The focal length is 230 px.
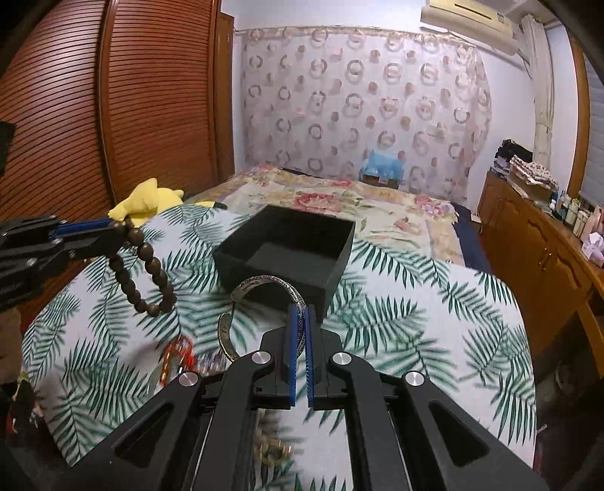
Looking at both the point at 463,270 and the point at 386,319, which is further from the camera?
the point at 463,270

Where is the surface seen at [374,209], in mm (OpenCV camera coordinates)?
(375, -229, 1129)

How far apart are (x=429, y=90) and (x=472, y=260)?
5.059 ft

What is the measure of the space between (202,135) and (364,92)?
1397 mm

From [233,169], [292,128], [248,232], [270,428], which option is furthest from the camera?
[233,169]

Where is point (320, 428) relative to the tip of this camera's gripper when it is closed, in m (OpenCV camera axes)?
(0.015, 0.101, 0.018)

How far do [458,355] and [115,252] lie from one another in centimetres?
32.2

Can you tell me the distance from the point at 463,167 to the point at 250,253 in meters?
2.103

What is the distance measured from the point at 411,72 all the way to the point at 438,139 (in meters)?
0.643

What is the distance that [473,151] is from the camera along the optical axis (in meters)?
1.455

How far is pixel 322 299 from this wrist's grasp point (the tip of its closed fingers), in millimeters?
79

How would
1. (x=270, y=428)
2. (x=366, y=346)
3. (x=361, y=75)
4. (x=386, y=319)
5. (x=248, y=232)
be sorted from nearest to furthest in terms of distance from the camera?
(x=270, y=428) < (x=366, y=346) < (x=386, y=319) < (x=248, y=232) < (x=361, y=75)

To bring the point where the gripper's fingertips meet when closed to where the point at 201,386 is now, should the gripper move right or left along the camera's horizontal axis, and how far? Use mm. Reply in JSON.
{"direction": "left", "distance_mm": 35}

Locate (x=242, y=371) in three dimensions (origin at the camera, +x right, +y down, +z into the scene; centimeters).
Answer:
(-2.0, 4.0, 7.1)

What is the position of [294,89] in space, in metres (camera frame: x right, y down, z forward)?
(-0.058, -1.513, 1.737)

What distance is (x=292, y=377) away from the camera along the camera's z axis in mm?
74

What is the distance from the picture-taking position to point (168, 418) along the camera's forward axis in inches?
1.98

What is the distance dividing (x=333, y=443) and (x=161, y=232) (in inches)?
16.46

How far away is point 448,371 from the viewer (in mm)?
176

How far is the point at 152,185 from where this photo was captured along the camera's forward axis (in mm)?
646

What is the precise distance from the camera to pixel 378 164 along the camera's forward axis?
1.822 meters

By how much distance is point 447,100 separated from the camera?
1328 millimetres

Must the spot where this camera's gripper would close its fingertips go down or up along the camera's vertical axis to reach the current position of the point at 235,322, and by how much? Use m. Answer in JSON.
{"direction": "down", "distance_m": 0.035}

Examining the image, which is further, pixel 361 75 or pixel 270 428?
pixel 361 75

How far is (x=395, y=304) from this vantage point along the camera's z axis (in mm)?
253

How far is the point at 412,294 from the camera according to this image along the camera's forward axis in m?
0.265

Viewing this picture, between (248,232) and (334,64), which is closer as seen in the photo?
(248,232)
